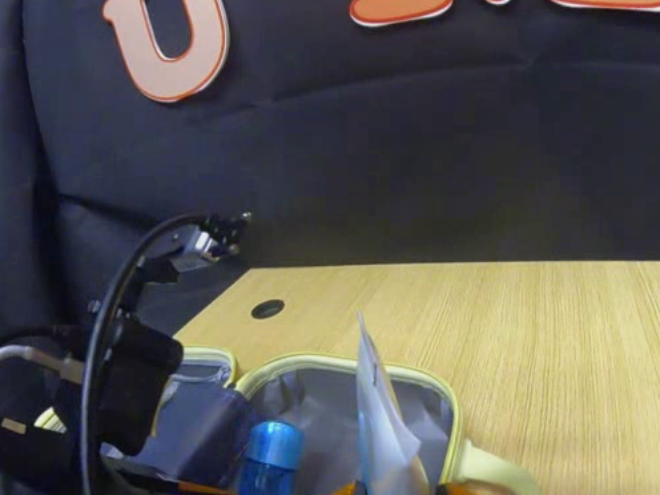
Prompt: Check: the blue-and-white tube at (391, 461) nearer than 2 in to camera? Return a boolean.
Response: false

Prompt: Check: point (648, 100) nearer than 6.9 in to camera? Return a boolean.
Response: false

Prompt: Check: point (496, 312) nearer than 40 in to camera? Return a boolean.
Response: true

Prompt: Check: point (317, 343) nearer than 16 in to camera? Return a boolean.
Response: false

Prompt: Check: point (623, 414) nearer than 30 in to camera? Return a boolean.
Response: true

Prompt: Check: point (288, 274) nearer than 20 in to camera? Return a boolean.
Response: false

